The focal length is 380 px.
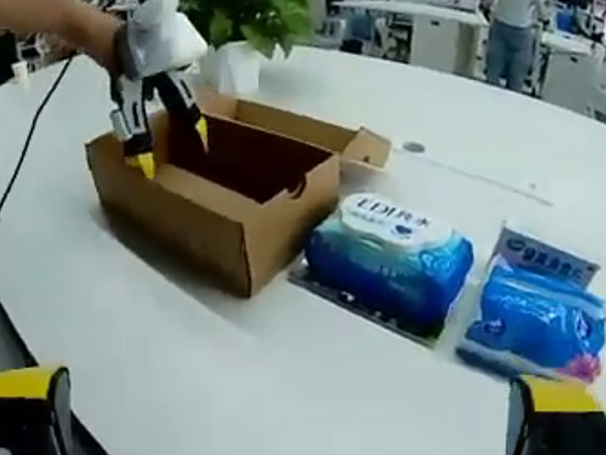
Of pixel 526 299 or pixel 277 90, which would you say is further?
pixel 277 90

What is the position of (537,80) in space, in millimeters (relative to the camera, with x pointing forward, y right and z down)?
(2543, 1931, -1148)

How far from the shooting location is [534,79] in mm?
2498

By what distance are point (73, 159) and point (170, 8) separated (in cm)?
42.5

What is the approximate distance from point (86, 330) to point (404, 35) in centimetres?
445.7

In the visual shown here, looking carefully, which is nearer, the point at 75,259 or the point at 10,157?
the point at 75,259

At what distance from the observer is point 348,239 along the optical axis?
1.133 ft

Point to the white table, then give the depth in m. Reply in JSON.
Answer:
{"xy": [292, 401], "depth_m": 0.278}

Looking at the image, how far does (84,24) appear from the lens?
0.30 metres

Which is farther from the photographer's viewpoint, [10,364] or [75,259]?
[75,259]

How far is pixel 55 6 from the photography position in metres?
0.27

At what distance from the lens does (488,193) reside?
1.684 ft

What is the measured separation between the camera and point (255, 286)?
0.36 metres

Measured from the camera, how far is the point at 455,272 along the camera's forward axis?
322 millimetres

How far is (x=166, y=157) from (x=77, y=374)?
1.225 ft

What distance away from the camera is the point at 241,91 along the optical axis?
2.755 ft

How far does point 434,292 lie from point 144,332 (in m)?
0.26

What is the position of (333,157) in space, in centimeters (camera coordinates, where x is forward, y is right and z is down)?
(39.6, 3.3, -7.3)
